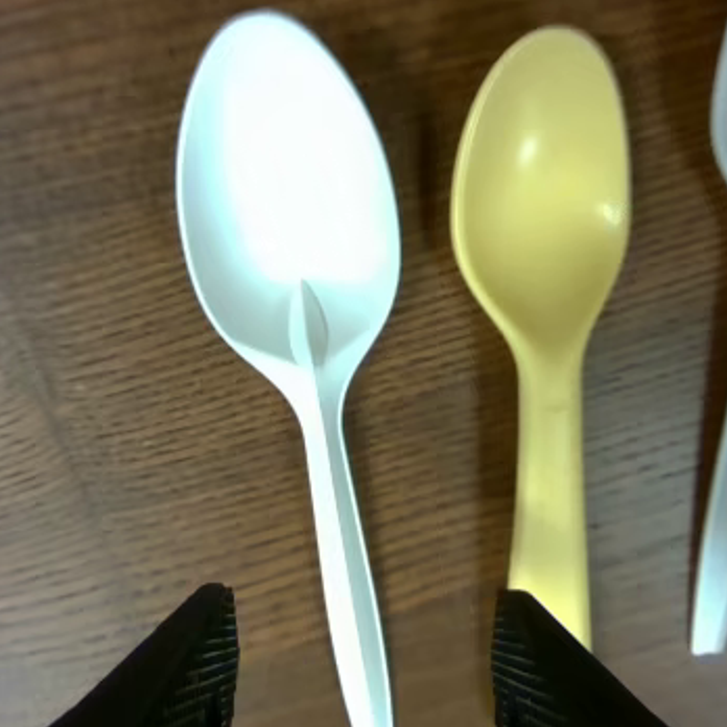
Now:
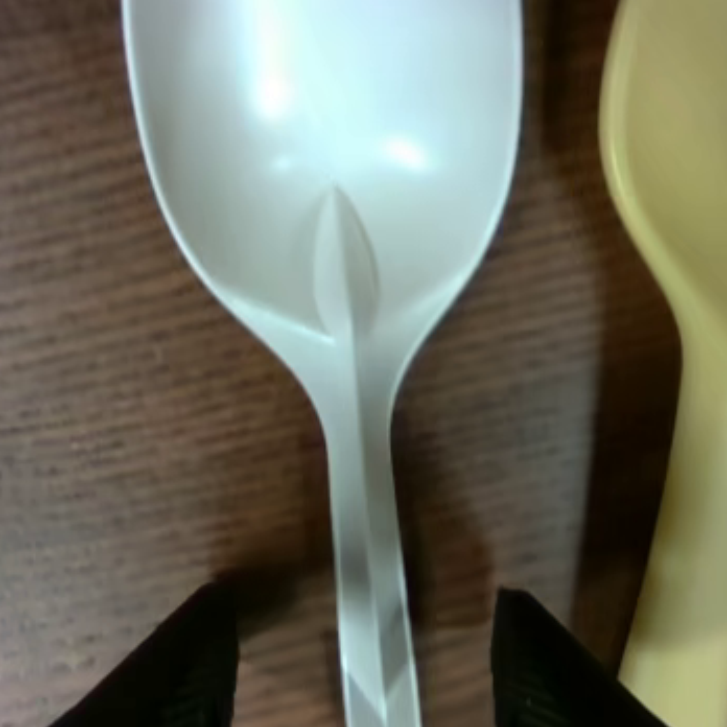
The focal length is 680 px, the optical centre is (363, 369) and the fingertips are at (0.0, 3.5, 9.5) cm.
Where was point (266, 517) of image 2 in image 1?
[269, 484]
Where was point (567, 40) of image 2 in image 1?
[434, 184]
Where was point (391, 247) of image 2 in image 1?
[334, 313]
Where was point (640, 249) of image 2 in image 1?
[482, 305]
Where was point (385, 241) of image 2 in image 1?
[331, 310]
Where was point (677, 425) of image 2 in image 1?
[520, 412]
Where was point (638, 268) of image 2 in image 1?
[484, 316]
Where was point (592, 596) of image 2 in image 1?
[491, 531]
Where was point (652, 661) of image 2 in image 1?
[526, 565]
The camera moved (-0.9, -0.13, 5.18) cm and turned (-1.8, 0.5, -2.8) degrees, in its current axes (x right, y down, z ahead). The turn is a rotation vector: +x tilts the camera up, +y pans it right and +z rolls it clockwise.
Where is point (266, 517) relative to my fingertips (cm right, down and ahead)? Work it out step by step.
Same point in image 1: (269, 484)
Lens distortion: small
With the camera's turn undone = (269, 484) rotated by (1.8, -0.5, 2.8) degrees = (258, 457)
Shift in y = 457 - 517 = -60 px
Pixels from centre = 457 - 369 = 88 px
Depth = (focal length × move down - pixels from centre × move ahead) / shift = (680 × (-0.13) - 88 × 5.18) / (-60) = (-88.4 - 455.84) / (-60) = -544.24 / (-60) = 9.1 cm
Right of the camera = (x - centre x) × depth / focal length = (266 - 363) × 9.1 / 680 = -1.3 cm
Down from the camera = (y - centre y) × depth / focal length = (517 - 369) × 9.1 / 680 = 2.0 cm
From the fingertips = (right, down, depth) - fingertips = (-1.3, 2.0, 9.1) - (0.0, 3.5, 9.5) = (-1.3, -1.5, -0.4) cm
Between the fingers? maybe
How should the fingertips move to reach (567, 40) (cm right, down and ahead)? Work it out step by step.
Same point in image 1: (434, 184)
Lens distortion: small
With the camera's turn undone = (434, 184) rotated by (1.8, -0.5, 2.8) degrees = (438, 165)
Shift in x = 438 - 567 = -129 px
Pixels from centre = 438 - 363 = 75 px
Depth = (focal length × move right - pixels from centre × move ahead) / shift = (680 × (-0.9) - 75 × 5.18) / (-129) = (-612 - 388.5) / (-129) = -1000.5 / (-129) = 7.8 cm
Right of the camera = (x - centre x) × depth / focal length = (567 - 363) × 7.8 / 680 = 2.3 cm
Down from the camera = (y - centre y) × depth / focal length = (40 - 369) × 7.8 / 680 = -3.8 cm
From the fingertips = (right, down, depth) - fingertips = (2.3, -3.8, 7.8) - (0.0, 3.5, 9.5) = (2.3, -7.3, -1.7) cm
Between the fingers? no
